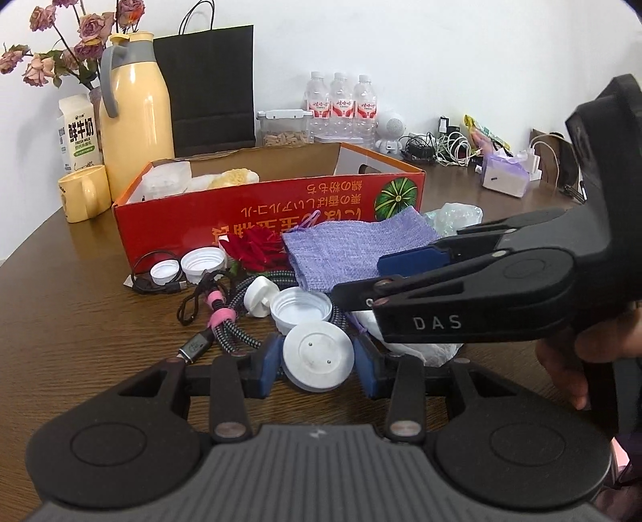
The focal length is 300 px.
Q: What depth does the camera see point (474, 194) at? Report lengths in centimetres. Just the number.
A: 50.7
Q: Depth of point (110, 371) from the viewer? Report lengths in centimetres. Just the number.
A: 15.6
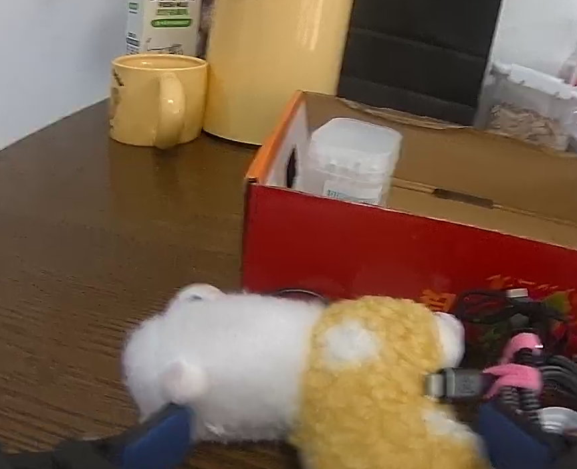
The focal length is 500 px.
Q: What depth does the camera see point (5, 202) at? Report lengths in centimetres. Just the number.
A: 33.4
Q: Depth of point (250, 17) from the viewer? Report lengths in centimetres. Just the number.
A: 43.5
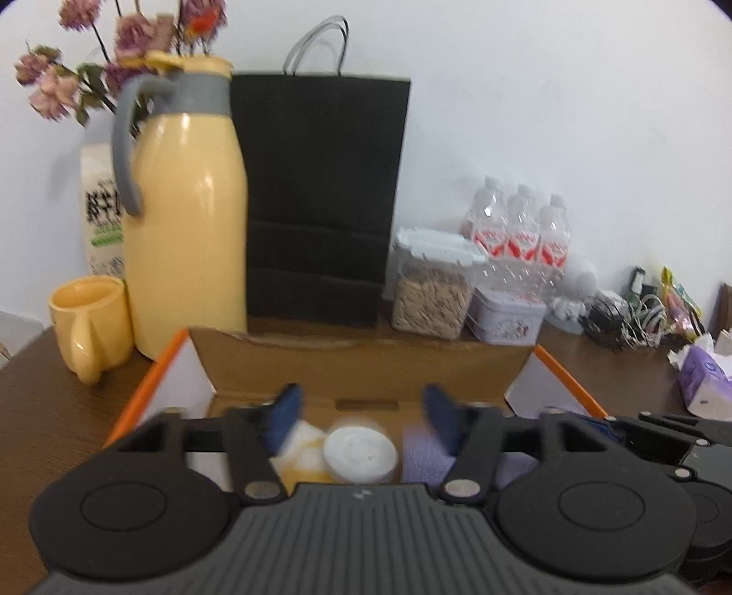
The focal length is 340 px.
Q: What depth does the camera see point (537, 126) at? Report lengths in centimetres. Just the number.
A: 46.3
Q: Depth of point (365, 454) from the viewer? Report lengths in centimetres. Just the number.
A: 18.2
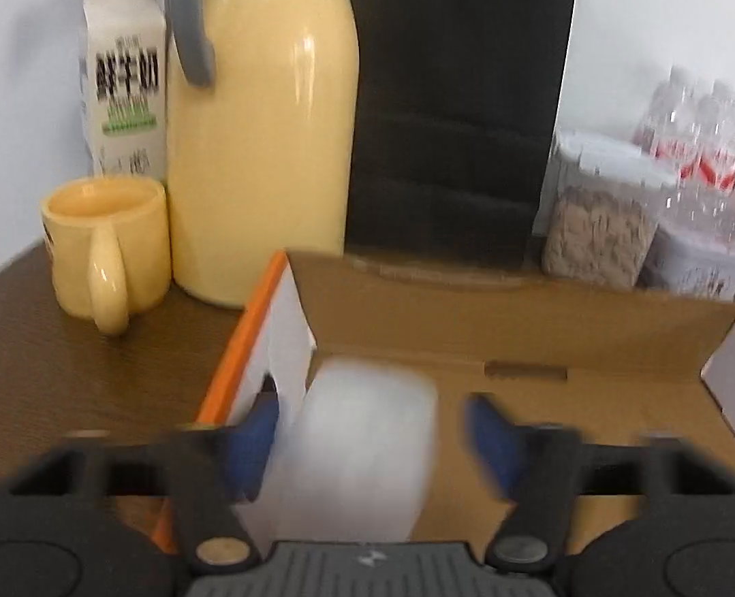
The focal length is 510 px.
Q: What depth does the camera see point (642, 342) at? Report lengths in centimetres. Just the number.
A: 31.0
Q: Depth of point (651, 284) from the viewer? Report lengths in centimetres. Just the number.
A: 46.0
